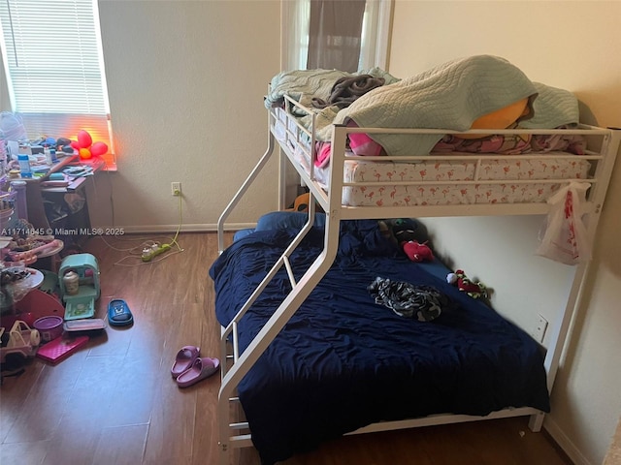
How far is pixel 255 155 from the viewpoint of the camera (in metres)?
3.75

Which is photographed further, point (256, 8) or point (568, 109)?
point (256, 8)

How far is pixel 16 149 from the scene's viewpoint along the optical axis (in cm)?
307

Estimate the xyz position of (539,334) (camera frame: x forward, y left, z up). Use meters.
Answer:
(1.91, -0.92, -0.41)

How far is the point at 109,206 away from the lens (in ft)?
12.2

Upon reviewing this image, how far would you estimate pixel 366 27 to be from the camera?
343 cm

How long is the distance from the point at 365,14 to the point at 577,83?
6.80 ft

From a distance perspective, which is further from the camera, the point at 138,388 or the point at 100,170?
the point at 100,170

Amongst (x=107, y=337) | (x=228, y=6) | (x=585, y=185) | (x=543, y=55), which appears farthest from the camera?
(x=228, y=6)

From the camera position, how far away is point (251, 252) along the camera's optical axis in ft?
8.66

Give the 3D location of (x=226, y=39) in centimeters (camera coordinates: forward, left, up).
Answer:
(344, 61, 141)

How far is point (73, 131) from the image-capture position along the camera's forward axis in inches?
142

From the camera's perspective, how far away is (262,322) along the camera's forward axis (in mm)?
1993

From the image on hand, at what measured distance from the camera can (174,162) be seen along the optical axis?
3.68 metres

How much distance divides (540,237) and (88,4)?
130 inches

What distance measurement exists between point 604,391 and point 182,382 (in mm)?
1638

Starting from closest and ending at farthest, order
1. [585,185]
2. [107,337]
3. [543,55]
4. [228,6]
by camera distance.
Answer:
[585,185] < [543,55] < [107,337] < [228,6]

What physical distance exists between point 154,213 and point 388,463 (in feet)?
8.98

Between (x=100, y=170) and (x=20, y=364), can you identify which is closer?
(x=20, y=364)

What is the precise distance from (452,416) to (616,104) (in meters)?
1.24

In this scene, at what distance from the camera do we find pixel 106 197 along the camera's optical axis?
3.68 metres

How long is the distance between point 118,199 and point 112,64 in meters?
1.00

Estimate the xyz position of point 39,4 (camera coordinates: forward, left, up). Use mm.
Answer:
(3256, 1866, 1572)
